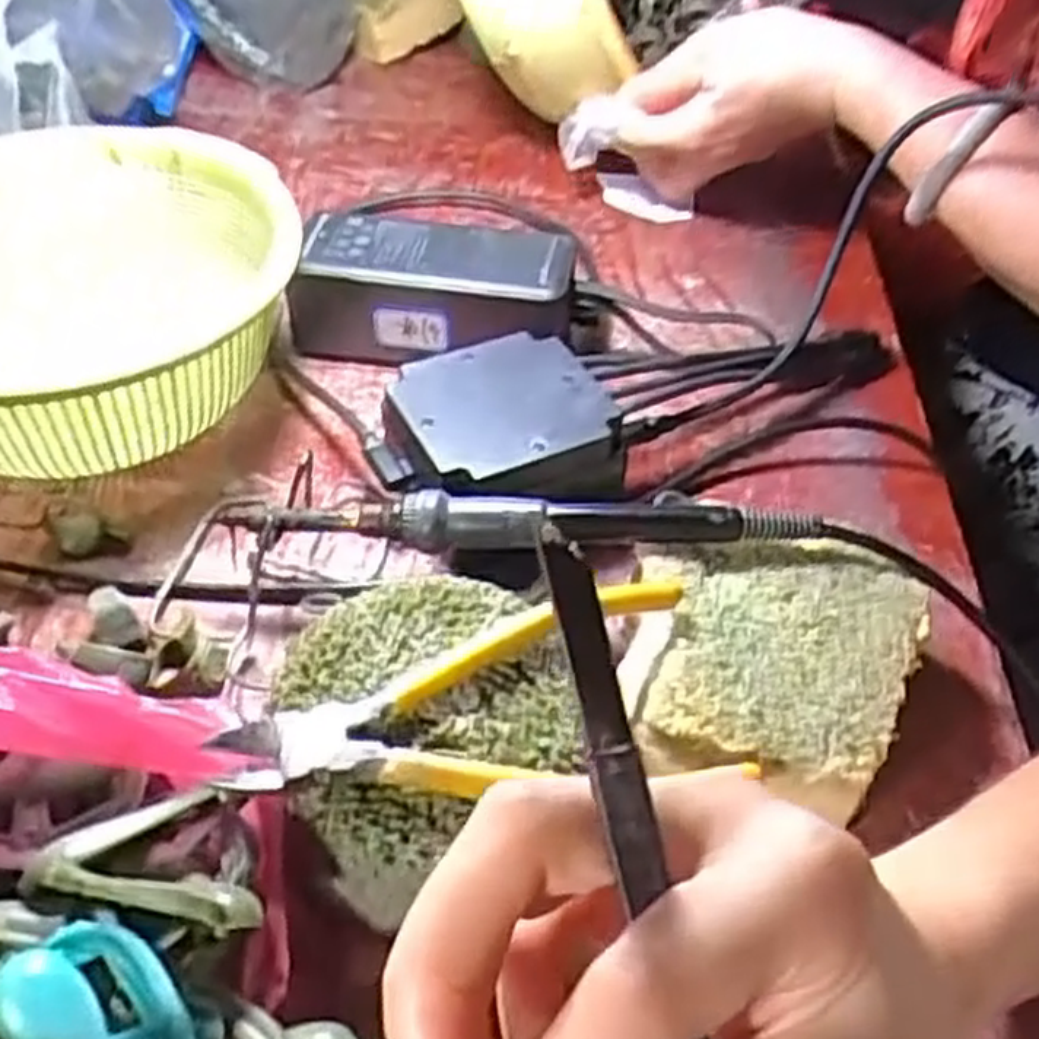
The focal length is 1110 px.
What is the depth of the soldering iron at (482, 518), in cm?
38.9
